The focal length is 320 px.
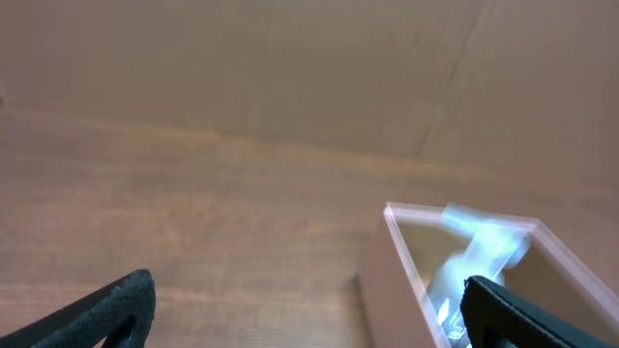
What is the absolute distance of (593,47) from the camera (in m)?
0.614

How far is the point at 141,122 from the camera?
1.974 feet

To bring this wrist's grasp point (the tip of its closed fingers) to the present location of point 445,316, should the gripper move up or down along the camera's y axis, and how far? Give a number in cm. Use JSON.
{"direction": "down", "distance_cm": 7.6}

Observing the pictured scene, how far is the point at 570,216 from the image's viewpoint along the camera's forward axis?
61.2cm

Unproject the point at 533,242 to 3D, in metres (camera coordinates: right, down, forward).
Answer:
(0.251, 0.076, 0.351)

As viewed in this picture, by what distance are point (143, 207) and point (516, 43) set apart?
0.704 meters

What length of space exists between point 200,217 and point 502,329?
390 mm

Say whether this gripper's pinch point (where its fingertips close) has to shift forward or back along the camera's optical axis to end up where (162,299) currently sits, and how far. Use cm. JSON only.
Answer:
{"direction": "forward", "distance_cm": 21.2}

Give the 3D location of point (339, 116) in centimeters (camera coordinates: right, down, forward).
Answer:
(5.9, -11.9, 63.8)

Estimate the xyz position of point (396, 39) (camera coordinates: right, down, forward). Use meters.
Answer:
(0.154, -0.247, 0.567)

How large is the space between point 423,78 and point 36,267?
643mm

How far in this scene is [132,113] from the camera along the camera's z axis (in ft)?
1.942

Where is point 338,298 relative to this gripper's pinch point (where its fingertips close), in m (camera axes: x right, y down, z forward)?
(0.031, 0.103, 0.253)

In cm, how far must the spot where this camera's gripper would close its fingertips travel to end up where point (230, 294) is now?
26.2

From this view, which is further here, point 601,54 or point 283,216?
point 601,54

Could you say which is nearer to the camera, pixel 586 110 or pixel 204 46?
pixel 204 46

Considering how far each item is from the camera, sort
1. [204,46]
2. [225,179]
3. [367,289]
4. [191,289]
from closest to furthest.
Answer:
[191,289] < [367,289] < [225,179] < [204,46]

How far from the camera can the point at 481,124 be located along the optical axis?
0.682 metres

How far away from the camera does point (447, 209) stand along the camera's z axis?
0.548m

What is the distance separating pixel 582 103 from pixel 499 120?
187 millimetres

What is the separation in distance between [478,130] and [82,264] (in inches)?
28.87

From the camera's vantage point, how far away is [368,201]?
52.2 cm

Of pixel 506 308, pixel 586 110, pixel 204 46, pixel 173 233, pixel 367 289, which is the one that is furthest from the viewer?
pixel 586 110

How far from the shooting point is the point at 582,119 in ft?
2.302

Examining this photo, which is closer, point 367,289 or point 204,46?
point 367,289

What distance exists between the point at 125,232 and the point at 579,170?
0.991 m

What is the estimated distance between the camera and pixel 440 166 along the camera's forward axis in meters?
0.690
